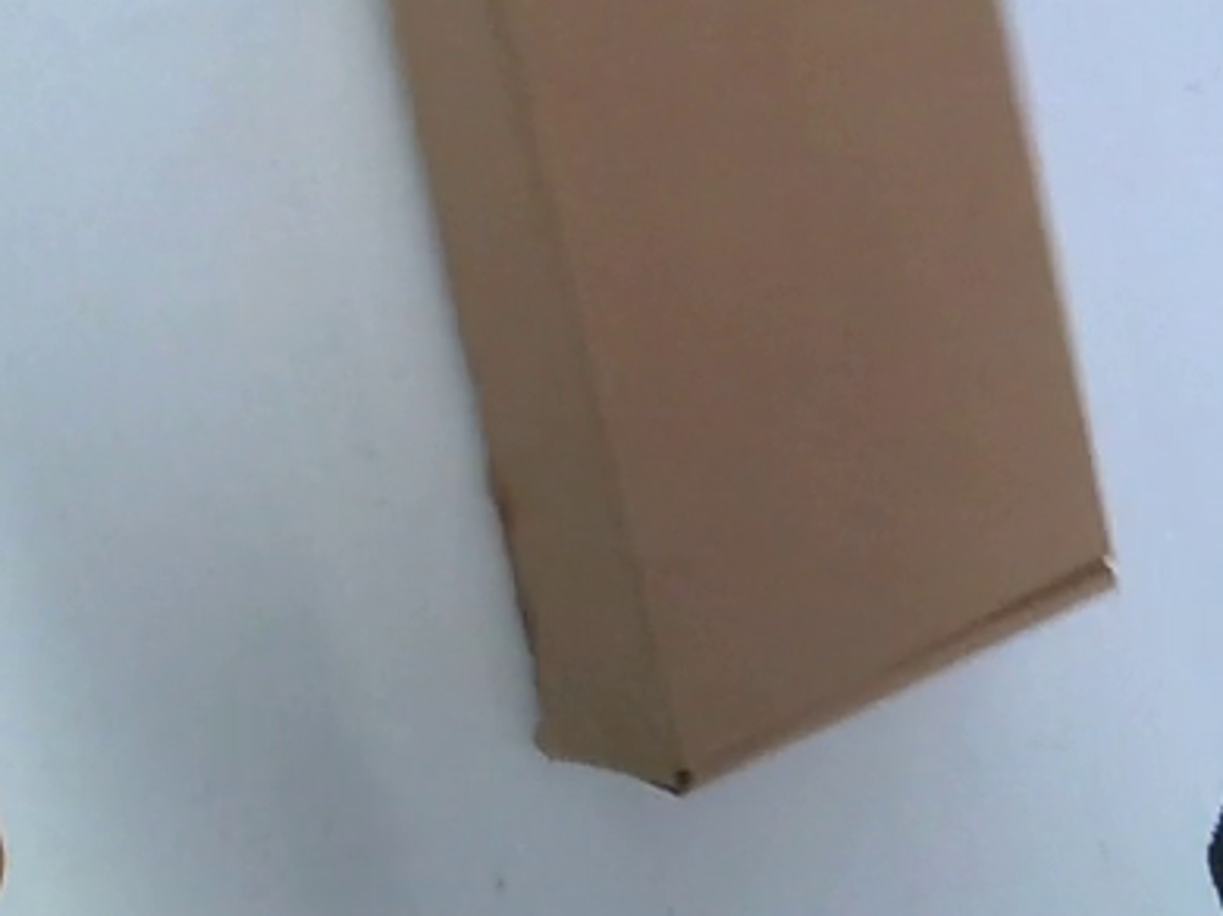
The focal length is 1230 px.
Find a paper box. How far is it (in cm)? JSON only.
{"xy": [747, 230], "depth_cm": 19.2}
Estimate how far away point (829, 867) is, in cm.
25.0
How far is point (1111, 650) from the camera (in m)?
0.293
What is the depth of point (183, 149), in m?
0.193
